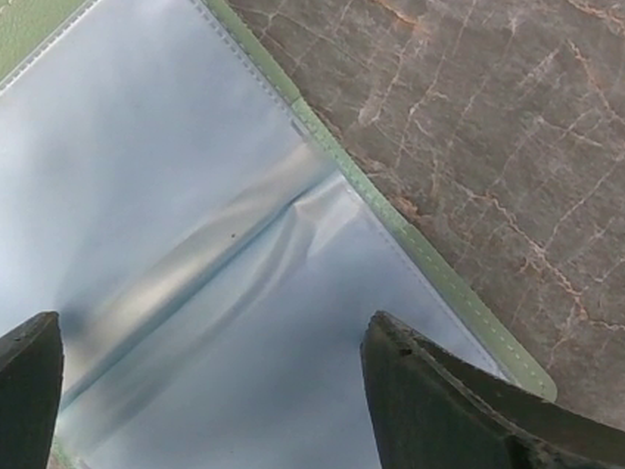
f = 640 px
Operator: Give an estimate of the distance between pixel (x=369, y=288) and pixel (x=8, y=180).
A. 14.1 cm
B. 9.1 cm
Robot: B
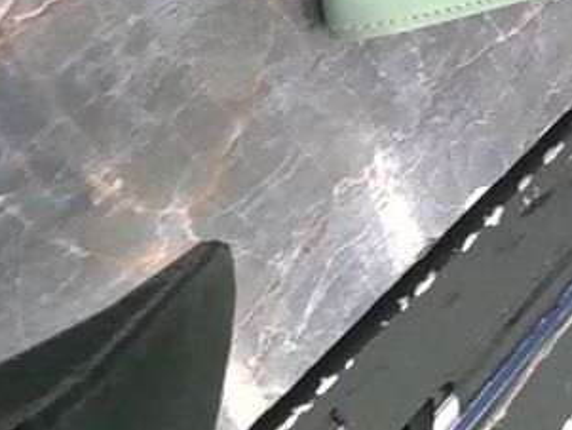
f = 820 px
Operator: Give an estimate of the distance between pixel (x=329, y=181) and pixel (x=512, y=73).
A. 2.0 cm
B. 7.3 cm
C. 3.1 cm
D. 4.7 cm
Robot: B
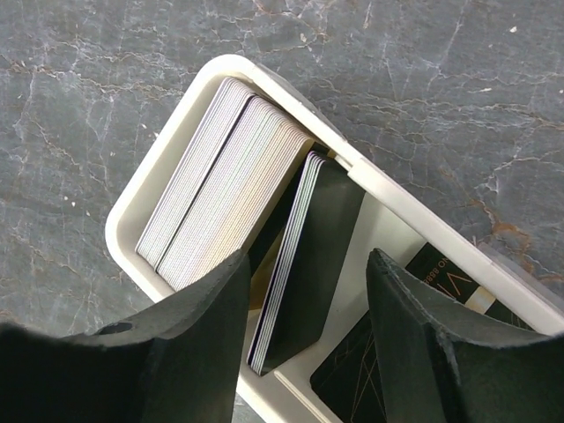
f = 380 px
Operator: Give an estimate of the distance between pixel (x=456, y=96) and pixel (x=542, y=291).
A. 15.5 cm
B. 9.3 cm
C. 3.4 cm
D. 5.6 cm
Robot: B
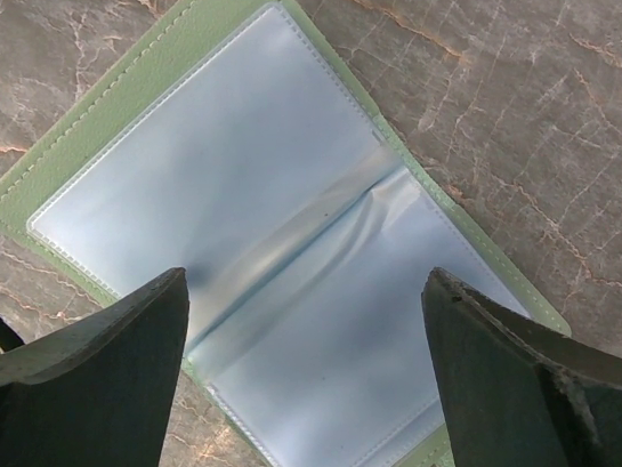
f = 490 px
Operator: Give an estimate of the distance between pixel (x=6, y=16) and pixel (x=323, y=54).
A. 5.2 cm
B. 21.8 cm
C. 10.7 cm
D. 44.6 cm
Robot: C
